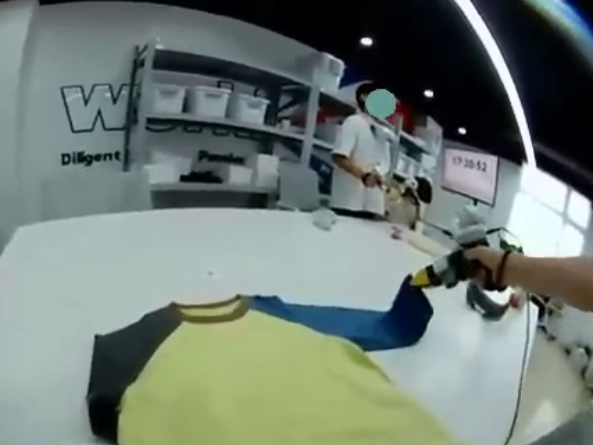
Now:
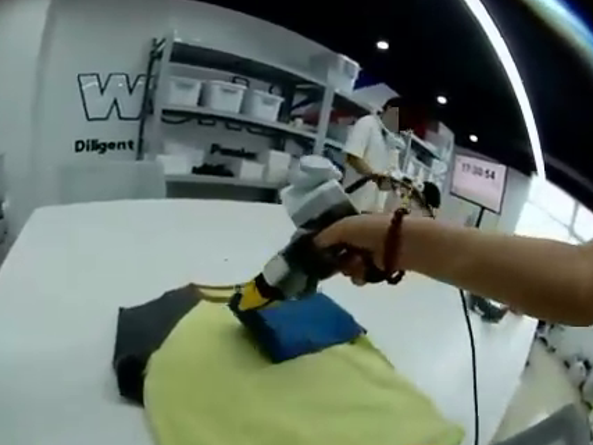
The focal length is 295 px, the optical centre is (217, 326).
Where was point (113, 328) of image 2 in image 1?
[88, 358]
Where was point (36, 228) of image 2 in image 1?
[18, 249]
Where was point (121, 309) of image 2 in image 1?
[97, 336]
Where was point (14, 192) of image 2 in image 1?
[1, 209]
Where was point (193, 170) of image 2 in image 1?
[181, 178]
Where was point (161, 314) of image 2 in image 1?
[139, 340]
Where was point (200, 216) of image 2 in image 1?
[186, 226]
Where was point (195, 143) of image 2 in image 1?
[181, 151]
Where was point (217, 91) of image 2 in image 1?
[201, 96]
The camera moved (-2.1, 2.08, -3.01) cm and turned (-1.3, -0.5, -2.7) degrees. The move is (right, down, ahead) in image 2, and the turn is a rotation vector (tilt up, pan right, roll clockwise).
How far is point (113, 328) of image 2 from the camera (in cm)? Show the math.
In image 1: (88, 358)
Lens distortion: too large to triangulate
Estimated depth ≈ 38.5 cm
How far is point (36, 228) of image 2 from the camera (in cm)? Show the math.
In image 1: (18, 249)
Lens distortion: too large to triangulate
Estimated depth ≈ 67.9 cm
